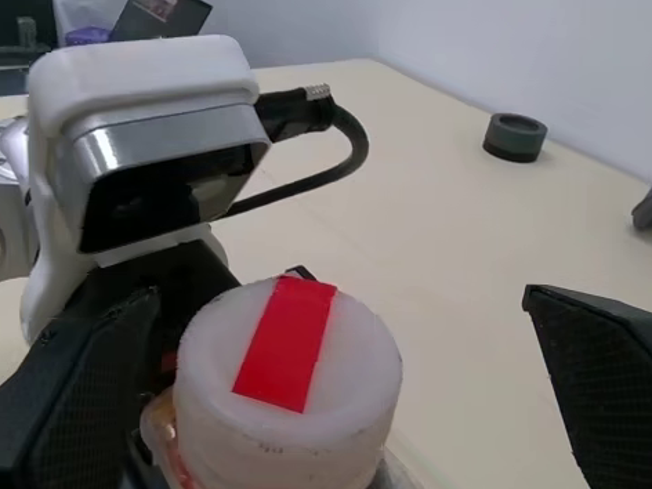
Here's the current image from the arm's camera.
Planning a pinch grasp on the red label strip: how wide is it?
11 millimeters
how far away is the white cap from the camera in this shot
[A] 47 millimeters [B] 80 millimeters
[B]
